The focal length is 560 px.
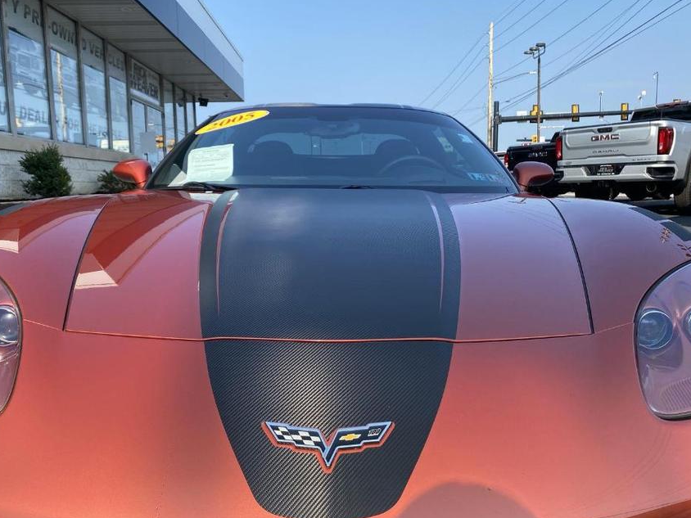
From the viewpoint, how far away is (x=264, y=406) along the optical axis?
99cm

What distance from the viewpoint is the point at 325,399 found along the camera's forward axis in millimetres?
982

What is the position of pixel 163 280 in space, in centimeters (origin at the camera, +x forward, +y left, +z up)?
(121, 40, -5)

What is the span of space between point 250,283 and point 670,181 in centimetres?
1005

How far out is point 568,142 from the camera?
34.5 feet

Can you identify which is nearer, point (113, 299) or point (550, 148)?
point (113, 299)

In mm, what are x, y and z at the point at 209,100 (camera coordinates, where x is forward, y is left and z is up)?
(23528, 5760, 6712)

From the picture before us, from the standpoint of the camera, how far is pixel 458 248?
137 centimetres

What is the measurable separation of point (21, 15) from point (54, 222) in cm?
1074

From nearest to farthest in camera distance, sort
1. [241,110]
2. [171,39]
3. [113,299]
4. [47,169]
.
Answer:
[113,299] < [241,110] < [47,169] < [171,39]

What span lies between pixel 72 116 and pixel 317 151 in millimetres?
11269

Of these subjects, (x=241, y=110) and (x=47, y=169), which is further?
(x=47, y=169)

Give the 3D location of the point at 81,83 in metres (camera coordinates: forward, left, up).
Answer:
(12.20, 5.79, 3.86)

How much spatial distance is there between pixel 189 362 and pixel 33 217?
0.81 m

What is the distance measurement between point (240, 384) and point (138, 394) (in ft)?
0.62

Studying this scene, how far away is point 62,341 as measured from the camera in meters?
1.10

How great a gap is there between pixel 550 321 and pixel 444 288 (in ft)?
0.73

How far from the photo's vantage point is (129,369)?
104 cm

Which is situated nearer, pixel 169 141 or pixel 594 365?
pixel 594 365

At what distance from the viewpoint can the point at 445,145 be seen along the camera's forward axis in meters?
2.57

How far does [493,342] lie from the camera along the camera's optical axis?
108 cm

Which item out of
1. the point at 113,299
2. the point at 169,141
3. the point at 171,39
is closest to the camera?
the point at 113,299

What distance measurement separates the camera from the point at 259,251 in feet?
4.32
